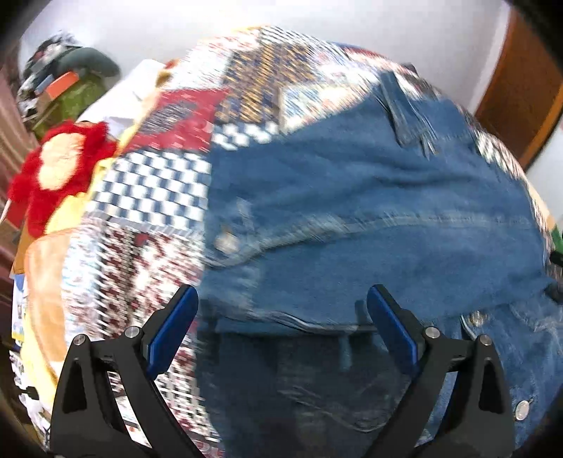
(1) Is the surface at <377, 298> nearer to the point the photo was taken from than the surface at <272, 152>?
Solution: yes
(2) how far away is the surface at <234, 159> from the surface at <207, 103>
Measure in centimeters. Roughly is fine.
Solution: about 17 centimeters
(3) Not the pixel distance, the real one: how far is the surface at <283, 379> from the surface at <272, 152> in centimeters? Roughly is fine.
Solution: about 21 centimeters
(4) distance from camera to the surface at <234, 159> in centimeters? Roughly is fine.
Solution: about 23 centimeters
